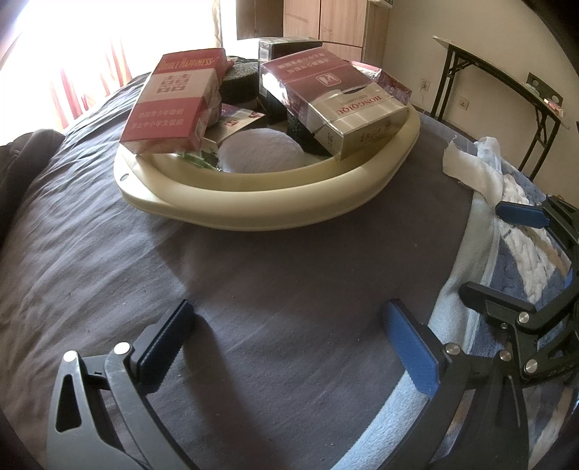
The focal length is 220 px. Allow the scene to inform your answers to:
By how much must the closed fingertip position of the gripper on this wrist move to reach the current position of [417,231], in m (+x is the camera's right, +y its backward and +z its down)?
(0.089, -0.002, -0.039)

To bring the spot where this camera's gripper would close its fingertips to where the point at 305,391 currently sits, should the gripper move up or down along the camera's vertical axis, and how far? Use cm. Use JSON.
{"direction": "down", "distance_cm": 4.0}

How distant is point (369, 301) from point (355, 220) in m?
0.05

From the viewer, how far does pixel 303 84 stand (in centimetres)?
11.4

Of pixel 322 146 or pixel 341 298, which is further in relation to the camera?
pixel 322 146

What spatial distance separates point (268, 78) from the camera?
12.3cm

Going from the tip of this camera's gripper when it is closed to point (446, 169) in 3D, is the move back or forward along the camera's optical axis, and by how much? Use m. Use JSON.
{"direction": "forward", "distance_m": 0.032}

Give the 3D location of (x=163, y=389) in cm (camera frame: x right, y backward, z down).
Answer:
(-6.6, -8.4, 8.1)

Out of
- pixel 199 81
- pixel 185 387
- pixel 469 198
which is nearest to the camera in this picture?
pixel 185 387

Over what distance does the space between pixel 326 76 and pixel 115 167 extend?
153 mm

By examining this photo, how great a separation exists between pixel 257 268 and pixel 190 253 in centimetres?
4.3

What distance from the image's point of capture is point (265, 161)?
12.9 cm

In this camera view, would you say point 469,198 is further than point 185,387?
Yes

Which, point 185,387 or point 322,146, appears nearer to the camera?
point 185,387

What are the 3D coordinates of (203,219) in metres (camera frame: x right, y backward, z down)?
(-0.040, -0.102, -0.009)

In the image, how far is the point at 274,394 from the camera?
8.8cm

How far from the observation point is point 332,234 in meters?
0.13

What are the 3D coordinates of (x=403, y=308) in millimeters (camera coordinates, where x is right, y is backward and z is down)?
(58, -94, 35)

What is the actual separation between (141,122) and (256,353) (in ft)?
0.47

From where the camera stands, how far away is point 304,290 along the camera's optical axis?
0.12 m

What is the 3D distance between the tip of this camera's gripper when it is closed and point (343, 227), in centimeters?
5.4

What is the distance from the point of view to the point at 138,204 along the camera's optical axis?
10.4 cm

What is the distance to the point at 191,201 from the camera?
0.10 metres

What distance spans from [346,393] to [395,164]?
13.4 cm

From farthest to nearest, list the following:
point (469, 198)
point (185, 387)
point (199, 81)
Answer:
1. point (469, 198)
2. point (199, 81)
3. point (185, 387)

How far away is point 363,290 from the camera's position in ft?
0.38
